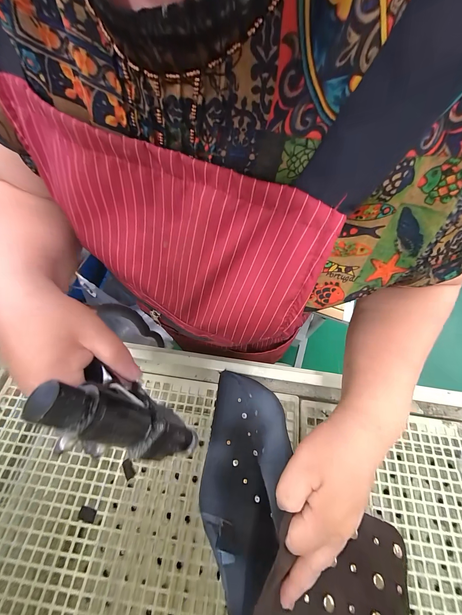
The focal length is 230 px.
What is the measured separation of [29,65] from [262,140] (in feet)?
0.460

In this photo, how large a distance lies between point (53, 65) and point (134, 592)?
1.891 ft

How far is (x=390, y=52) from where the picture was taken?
95mm

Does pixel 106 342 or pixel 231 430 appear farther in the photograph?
pixel 231 430

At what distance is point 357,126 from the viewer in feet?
0.363

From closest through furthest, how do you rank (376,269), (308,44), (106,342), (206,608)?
(308,44) → (376,269) → (106,342) → (206,608)

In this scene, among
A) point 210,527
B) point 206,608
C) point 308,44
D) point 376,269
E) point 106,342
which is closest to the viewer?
point 308,44

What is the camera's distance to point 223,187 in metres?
0.137

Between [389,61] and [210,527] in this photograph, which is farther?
[210,527]

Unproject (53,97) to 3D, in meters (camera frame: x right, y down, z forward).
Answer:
(-0.109, -0.129, 0.139)

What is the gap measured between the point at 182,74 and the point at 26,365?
0.668 feet

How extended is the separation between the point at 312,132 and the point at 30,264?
23.7 cm

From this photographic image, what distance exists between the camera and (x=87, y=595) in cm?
31.8

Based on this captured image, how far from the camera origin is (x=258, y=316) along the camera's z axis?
173 mm

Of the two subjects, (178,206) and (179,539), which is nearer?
(178,206)

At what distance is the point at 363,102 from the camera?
10.5cm

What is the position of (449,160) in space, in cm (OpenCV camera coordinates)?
(11.2, -7.5, 11.6)

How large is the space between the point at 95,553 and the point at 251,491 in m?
0.266

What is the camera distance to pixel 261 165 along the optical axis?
0.130 m

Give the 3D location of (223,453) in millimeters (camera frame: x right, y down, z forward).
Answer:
(-9, 198, 307)

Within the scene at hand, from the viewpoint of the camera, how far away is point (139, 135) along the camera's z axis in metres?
0.140

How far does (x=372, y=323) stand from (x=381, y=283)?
9.0 centimetres

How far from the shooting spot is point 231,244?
0.517 feet
